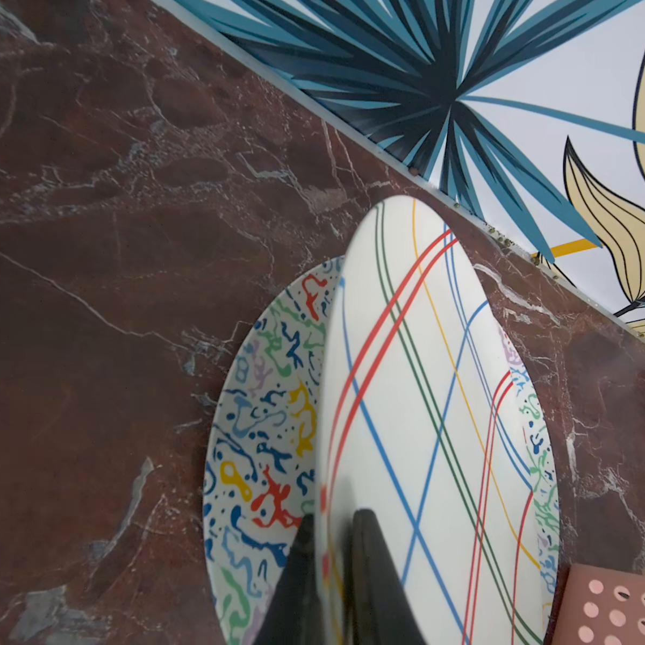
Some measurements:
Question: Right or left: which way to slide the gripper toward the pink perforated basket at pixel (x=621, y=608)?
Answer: right

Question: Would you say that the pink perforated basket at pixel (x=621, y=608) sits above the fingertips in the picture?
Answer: no

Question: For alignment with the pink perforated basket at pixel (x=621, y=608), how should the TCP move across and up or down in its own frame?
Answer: right: 179 mm, then down: 164 mm

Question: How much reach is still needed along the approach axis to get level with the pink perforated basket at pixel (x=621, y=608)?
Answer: 63 mm

